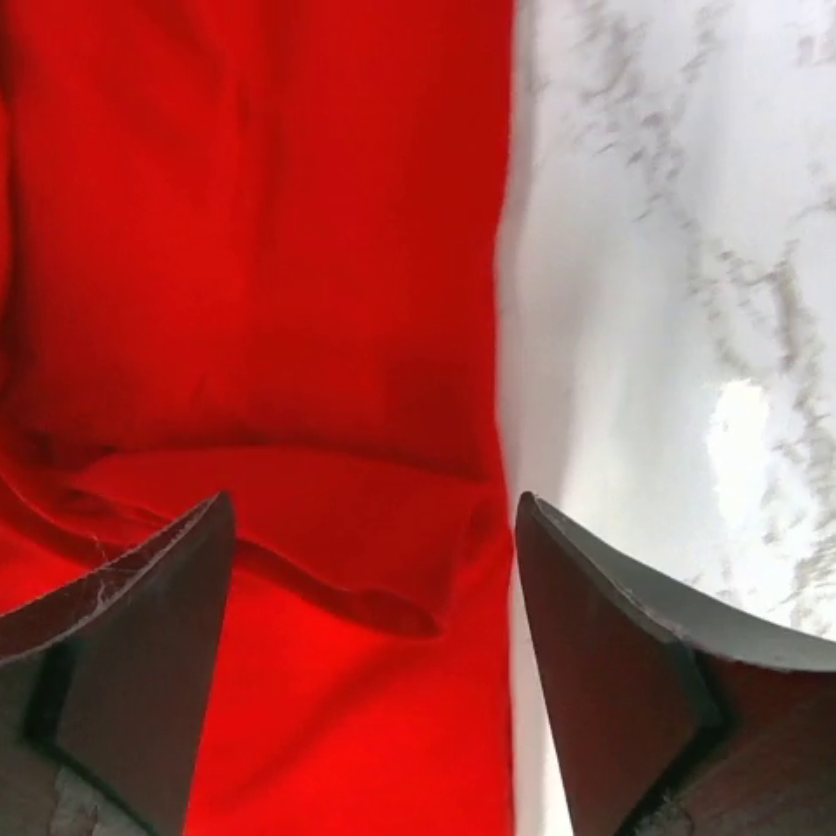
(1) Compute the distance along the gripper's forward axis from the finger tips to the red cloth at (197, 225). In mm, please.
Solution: 100 mm
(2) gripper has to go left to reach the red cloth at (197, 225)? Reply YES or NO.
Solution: YES
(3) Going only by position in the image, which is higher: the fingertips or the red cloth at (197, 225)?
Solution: the red cloth at (197, 225)
